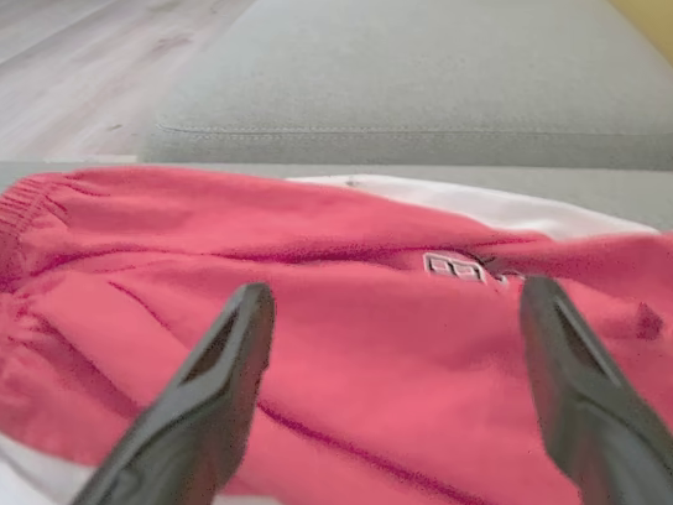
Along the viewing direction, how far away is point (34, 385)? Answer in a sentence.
It's about 187 mm away.
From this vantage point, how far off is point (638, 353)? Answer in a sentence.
Its depth is about 187 mm.
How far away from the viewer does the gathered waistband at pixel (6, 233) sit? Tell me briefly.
Depth: 254 mm.
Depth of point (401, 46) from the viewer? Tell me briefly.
Close to 626 mm.
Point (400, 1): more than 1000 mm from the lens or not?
nope
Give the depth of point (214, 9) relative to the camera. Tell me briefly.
Depth: 2325 mm.
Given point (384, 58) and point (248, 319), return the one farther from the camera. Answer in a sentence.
Point (384, 58) sits farther back.
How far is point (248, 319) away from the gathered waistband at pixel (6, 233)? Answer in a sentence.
It's about 196 mm.
